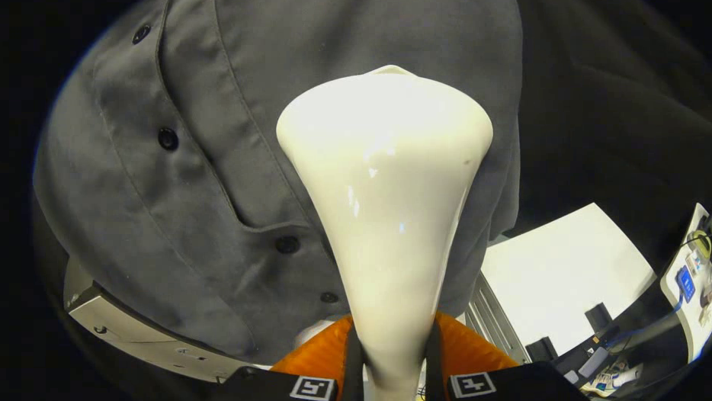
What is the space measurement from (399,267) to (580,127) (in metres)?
0.974

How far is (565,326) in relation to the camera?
33.4cm

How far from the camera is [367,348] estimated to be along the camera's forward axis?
0.101 m

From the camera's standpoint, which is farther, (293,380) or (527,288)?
(527,288)

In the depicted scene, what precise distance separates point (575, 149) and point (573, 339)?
2.521 feet

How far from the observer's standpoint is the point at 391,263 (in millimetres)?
101

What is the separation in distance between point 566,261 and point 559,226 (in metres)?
0.156

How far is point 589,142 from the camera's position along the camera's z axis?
1.824 feet

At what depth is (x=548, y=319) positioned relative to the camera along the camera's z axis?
1.248 feet

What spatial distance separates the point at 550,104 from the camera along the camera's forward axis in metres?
0.633

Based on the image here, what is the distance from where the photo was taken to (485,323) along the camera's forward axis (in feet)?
2.044

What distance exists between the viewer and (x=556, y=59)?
1.645 feet

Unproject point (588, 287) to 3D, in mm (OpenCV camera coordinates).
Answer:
(586, 261, 371)

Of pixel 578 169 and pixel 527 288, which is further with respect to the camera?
pixel 578 169

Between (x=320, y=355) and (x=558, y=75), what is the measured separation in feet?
3.464

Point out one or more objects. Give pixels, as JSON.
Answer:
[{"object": "white garment steamer", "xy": [387, 203]}, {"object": "metal frame bar", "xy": [136, 333]}, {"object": "grey shirt", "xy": [265, 81]}]

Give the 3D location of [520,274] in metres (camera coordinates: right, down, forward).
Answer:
(0.436, 0.232, 0.524)
